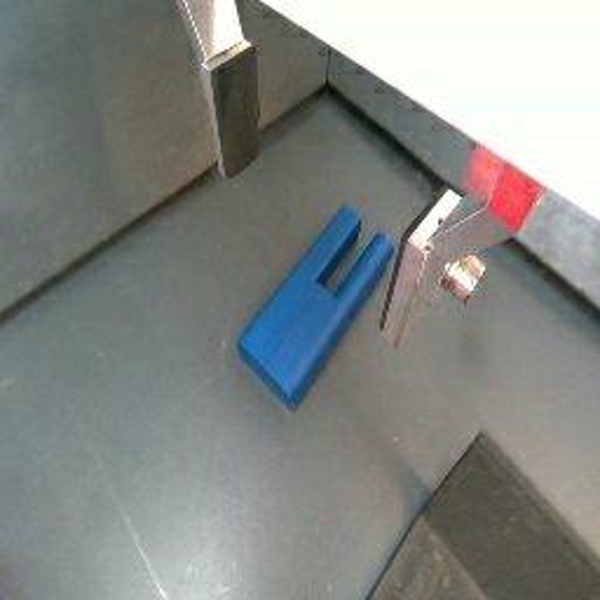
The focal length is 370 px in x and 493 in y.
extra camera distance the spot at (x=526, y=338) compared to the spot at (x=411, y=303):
101 mm
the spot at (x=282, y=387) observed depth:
183 mm
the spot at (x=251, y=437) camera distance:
186 mm
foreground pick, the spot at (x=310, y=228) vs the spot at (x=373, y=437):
the spot at (x=373, y=437)
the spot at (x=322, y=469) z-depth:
181 mm
